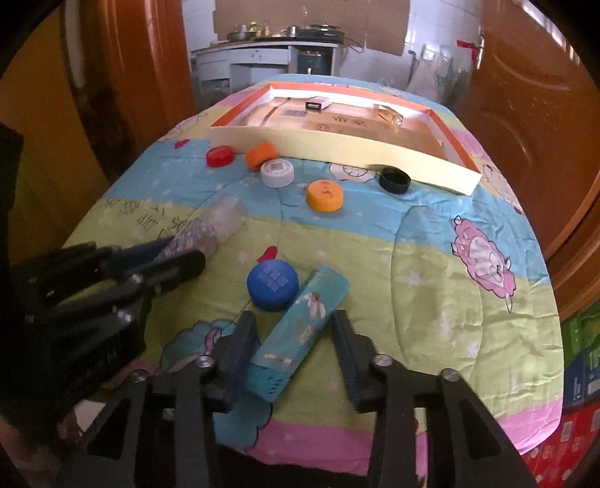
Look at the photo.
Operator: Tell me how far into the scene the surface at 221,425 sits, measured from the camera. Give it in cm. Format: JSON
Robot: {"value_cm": 9.1}
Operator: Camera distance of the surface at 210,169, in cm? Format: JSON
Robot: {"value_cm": 21.1}
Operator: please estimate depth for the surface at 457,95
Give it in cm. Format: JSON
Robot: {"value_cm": 97.7}
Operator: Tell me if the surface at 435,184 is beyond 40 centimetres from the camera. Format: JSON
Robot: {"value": false}
